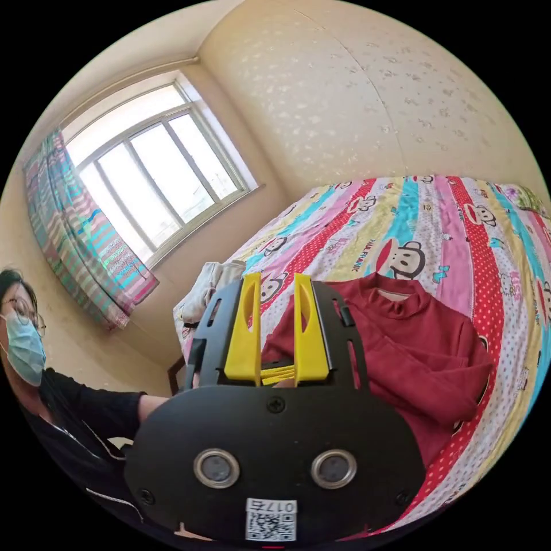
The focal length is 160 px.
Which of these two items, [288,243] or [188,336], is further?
[288,243]

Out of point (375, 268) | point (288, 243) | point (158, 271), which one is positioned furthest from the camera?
point (158, 271)

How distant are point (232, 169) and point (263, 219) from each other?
27.87 inches

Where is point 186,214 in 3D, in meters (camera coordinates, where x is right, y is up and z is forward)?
(-0.902, 0.668, 1.397)

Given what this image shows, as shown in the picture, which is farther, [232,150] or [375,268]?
[232,150]

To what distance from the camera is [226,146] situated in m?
1.336

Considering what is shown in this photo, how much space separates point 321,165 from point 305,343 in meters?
1.653

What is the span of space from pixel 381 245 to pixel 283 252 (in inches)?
18.00

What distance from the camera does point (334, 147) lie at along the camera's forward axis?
3.321ft

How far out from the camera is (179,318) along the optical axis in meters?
0.783

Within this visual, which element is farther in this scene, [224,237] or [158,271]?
[224,237]

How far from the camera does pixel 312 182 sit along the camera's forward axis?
143.9cm

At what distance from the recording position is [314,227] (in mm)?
846

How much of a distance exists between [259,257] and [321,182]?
1116 millimetres

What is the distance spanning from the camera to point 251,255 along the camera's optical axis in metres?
0.954

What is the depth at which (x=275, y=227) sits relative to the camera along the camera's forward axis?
3.684 ft

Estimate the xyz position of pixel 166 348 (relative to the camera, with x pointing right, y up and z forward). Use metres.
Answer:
(-1.098, -0.671, 1.319)

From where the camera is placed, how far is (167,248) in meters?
1.260

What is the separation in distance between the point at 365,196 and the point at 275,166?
47.72 inches

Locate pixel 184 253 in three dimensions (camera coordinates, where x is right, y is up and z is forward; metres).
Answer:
(-0.800, 0.245, 1.268)

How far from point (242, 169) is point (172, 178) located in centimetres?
74.8

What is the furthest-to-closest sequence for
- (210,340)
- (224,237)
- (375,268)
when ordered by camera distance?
(224,237) → (375,268) → (210,340)

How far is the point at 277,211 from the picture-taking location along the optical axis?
5.705 ft
